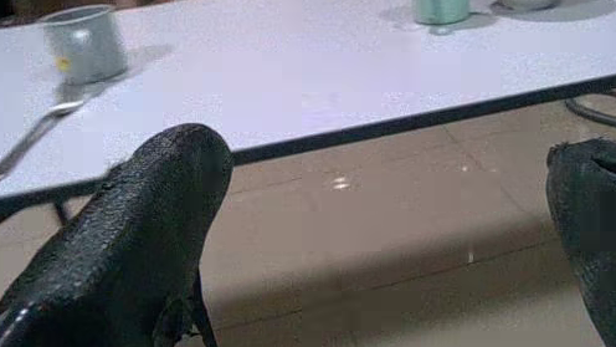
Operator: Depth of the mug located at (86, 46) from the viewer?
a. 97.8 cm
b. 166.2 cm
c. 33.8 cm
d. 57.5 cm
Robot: d.
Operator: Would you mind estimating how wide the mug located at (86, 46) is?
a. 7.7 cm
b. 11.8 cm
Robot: a.
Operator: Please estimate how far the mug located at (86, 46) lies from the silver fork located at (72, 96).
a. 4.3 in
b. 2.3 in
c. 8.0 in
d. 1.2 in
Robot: b.
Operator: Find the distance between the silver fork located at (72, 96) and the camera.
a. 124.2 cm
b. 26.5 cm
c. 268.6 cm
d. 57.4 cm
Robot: d.
